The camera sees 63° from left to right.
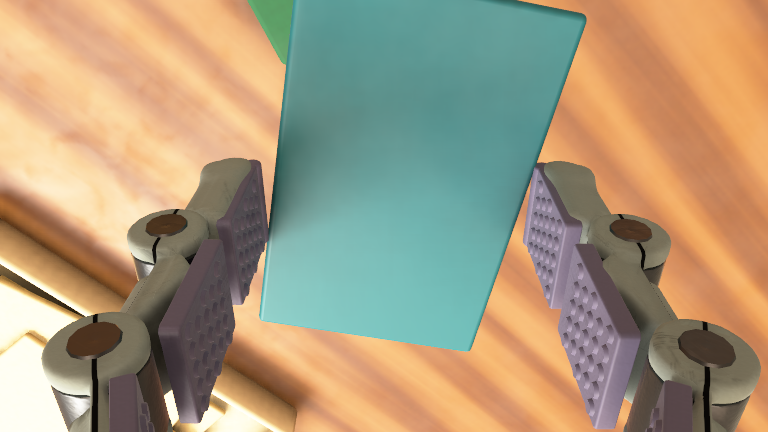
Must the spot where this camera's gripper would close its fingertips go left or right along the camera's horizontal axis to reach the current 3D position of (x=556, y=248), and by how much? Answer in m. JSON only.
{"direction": "right", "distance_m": 0.033}

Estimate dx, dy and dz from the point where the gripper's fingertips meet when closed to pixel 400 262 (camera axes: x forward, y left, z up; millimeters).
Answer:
(19, -1, -8)

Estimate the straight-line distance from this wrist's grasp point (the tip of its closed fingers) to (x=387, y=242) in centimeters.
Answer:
1.6

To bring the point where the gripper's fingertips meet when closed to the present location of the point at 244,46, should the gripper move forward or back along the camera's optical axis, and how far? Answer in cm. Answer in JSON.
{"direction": "forward", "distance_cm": 25.8}

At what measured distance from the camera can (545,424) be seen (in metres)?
0.582

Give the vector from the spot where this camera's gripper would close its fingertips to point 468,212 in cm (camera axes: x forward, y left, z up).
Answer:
(1.1, -1.8, 0.5)

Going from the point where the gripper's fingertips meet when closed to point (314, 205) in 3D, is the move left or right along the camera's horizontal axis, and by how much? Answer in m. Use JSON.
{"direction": "left", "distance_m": 0.020}

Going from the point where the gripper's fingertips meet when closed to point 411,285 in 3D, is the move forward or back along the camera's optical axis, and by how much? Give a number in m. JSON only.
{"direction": "forward", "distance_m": 0.023}

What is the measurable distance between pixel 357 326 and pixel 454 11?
0.087 m

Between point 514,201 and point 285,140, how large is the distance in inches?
2.20

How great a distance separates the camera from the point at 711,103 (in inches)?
16.42

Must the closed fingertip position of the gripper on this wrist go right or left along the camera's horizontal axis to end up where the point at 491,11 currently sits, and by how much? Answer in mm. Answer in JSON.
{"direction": "right", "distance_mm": 19}

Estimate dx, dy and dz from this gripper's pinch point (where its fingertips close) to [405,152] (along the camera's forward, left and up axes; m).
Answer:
(0.003, -0.002, 0.019)

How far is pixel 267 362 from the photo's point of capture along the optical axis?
54.2 centimetres

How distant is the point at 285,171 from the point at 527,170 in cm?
5.6

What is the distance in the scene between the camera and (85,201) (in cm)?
45.8

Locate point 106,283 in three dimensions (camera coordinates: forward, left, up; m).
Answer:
(0.497, 0.222, -0.054)

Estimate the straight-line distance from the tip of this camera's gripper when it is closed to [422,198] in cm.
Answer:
1.4

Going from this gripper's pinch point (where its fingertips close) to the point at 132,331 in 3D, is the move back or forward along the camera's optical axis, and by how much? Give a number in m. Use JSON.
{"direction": "back", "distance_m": 0.045}

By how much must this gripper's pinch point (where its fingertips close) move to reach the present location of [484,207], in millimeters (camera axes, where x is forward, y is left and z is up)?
(10, -21, 6)
